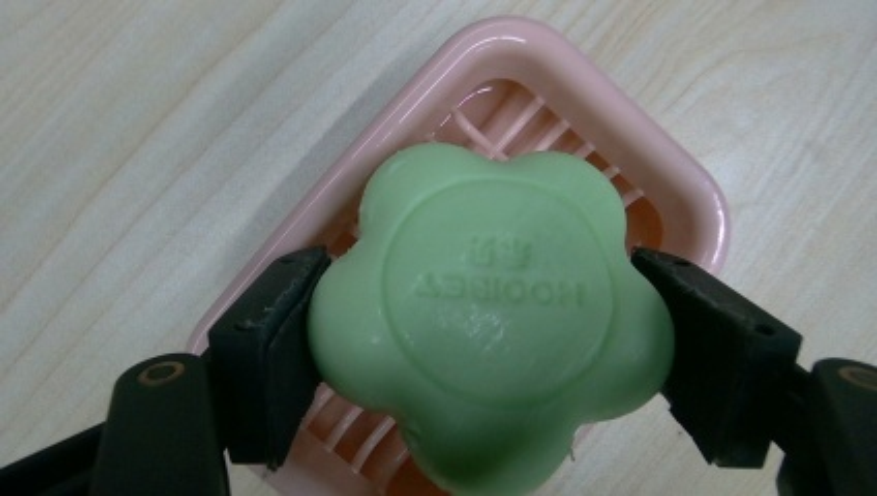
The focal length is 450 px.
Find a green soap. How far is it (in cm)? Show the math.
Pixel: (491, 331)
Endpoints: (358, 404), (619, 200)
Apparent size = sqrt((619 - 358)^2 + (404 - 200)^2) = 331 px
Actual size ≈ 5.4 cm
Distance from the camera = focal length * actual size / apparent size = 450 * 5.4 / 331 = 7.3 cm
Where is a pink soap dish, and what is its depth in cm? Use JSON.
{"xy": [507, 98], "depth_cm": 12.5}
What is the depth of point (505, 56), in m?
0.107
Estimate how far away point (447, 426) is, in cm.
6.8
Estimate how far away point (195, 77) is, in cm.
13.0
